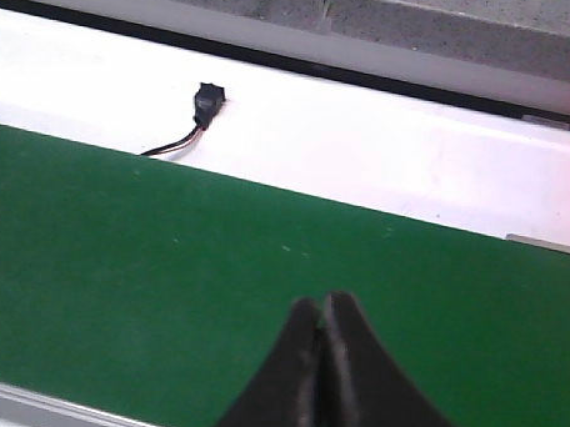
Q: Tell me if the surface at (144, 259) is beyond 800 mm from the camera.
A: No.
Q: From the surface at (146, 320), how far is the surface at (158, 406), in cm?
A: Around 4.5 cm, point to point.
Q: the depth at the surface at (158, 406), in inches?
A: The surface at (158, 406) sits about 11.8 in away.
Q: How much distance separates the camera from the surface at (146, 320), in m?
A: Estimated at 0.323 m.
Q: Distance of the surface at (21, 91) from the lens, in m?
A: The surface at (21, 91) sits about 0.517 m away.
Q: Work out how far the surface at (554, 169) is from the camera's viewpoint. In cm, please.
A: Close to 47.1 cm.
